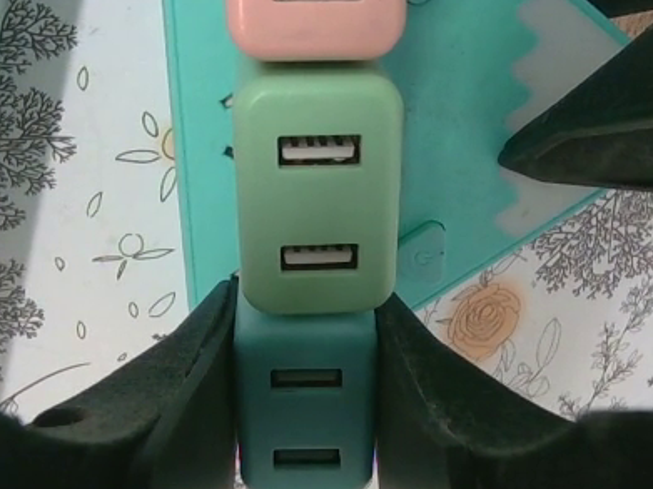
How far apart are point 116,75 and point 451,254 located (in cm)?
9.3

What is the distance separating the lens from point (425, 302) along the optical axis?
0.162m

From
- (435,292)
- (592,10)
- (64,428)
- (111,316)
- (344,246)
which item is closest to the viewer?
(64,428)

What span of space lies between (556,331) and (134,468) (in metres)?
0.210

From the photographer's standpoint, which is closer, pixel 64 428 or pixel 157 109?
pixel 64 428

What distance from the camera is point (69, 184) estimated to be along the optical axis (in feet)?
0.550

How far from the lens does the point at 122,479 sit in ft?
0.160

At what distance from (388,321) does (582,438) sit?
0.266ft

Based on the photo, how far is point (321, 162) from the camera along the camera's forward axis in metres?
0.100

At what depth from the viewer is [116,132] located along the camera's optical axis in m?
0.166

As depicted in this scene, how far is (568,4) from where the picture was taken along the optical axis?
0.136 meters

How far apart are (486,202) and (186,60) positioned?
0.075m

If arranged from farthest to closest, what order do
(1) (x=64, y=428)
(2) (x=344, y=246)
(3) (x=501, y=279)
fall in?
1. (3) (x=501, y=279)
2. (2) (x=344, y=246)
3. (1) (x=64, y=428)

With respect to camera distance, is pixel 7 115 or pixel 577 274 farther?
pixel 577 274

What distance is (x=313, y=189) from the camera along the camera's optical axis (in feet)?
0.330

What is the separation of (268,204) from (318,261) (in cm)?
1.3

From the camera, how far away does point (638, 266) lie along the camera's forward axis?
0.236 metres

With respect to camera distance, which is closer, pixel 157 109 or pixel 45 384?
pixel 157 109

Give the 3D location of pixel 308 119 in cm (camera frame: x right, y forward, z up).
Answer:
(-0.3, 9.6, 1.8)

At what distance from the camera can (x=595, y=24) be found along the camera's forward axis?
13.9 centimetres

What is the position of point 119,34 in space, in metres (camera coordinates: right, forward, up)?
(-0.050, 0.156, 0.051)

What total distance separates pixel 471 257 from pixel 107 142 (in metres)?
0.096

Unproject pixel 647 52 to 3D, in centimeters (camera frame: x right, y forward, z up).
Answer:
(4.8, 9.7, 2.9)
